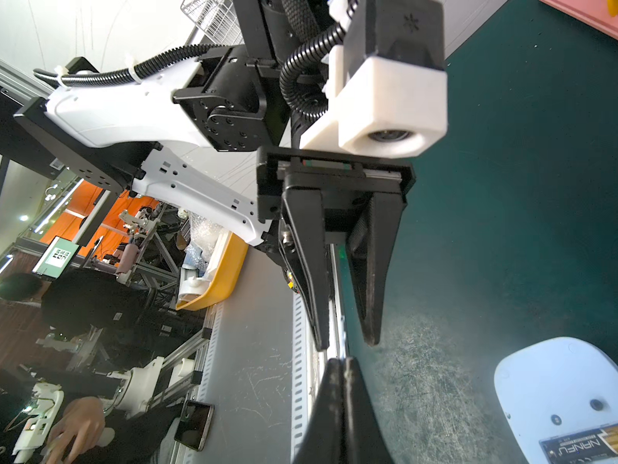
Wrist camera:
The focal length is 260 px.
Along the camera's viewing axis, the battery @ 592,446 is 17 centimeters out.
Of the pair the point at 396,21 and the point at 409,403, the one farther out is the point at 409,403.
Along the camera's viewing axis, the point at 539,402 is 20 centimeters out.
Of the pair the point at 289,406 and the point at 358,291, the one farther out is the point at 289,406.
